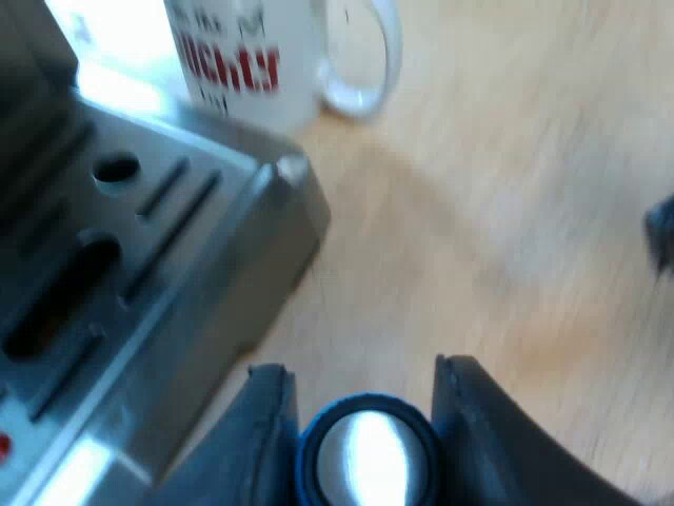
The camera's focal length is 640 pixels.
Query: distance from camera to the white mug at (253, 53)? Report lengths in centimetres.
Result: Approximately 30.5 cm.
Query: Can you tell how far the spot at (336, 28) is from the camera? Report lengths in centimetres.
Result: It's roughly 40.6 cm from the lens.
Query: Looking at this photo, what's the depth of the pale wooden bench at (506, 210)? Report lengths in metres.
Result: Depth: 0.327 m.
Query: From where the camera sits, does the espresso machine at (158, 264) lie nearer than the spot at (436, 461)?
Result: no
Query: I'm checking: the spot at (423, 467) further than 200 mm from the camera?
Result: no
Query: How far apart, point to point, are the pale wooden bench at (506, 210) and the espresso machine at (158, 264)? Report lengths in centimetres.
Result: ~17.7 cm
